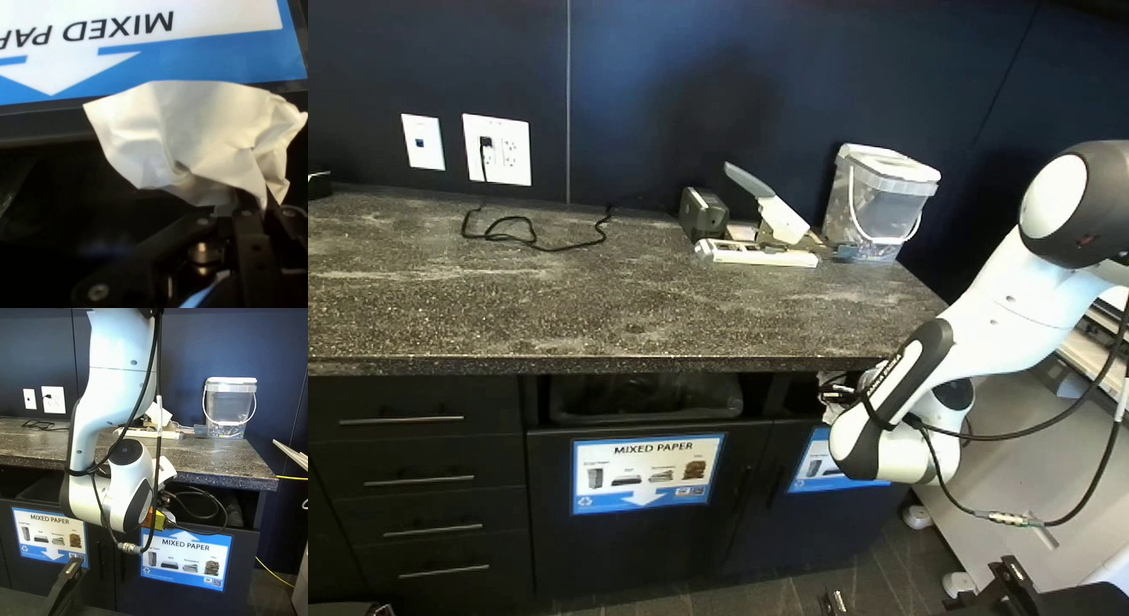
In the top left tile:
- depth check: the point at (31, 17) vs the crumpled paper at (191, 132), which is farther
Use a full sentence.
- Given the point at (31, 17) and the crumpled paper at (191, 132), the farther one from the lens is the point at (31, 17).
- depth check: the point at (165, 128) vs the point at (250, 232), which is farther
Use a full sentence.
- Given the point at (165, 128) and the point at (250, 232), the farther one from the lens is the point at (165, 128).
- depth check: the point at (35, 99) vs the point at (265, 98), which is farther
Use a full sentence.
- Given the point at (35, 99) and the point at (265, 98), the farther one from the lens is the point at (35, 99).
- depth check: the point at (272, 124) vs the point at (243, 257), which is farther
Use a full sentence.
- Given the point at (272, 124) and the point at (243, 257), the farther one from the lens is the point at (272, 124).
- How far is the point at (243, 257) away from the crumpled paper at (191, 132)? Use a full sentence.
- Going straight from the point at (243, 257) to the crumpled paper at (191, 132) covers 7.2cm.
